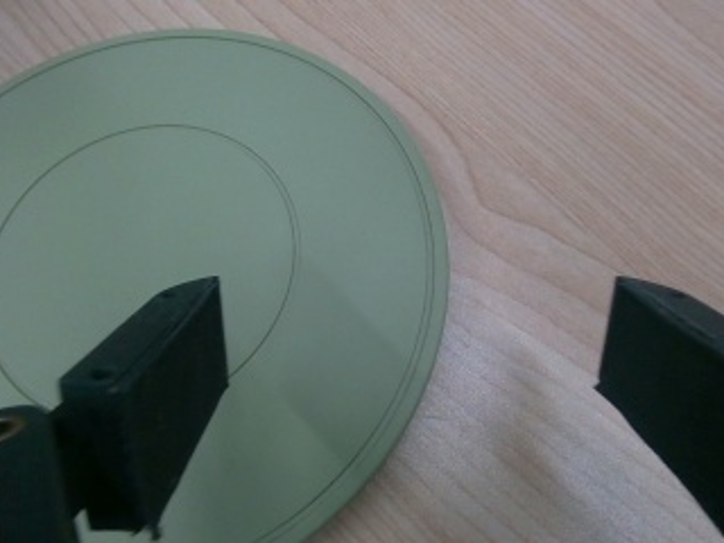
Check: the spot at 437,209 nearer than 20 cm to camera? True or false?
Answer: True.
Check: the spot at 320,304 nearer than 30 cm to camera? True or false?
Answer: True.
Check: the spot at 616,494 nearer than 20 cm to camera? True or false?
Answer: True.
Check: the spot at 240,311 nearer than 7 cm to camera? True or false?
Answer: False.
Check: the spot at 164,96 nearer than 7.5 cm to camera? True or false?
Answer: False.
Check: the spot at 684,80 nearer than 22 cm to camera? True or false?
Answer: True.
